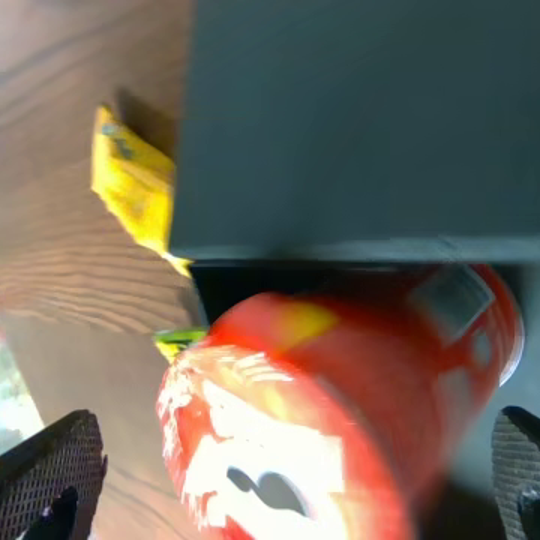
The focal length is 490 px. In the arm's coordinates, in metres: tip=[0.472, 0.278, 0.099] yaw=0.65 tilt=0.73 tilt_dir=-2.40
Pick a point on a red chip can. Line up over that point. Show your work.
Red chip can: at (321, 399)
Where the gripper would land: (317, 421)
Offset right in the image ≈ 0.000 m
Offset up in the image ≈ 0.005 m
Image right, in the arm's axes = (cos(yaw), sin(yaw)) = (cos(0.65), sin(0.65)) = (0.796, 0.605)
Image up, in the arm's axes = (-sin(yaw), cos(yaw)) = (-0.605, 0.796)
Move = offset right · image right + offset up · image up = 0.000 · (0.796, 0.605) + 0.005 · (-0.605, 0.796) = (-0.003, 0.004) m
Target = tip + move = (0.472, 0.278) + (-0.003, 0.004) = (0.469, 0.282) m
Length of the move = √((-0.003)² + 0.004²) = 0.005 m
Lined up already (within 0.02 m)? 0.005 < 0.02, so yes
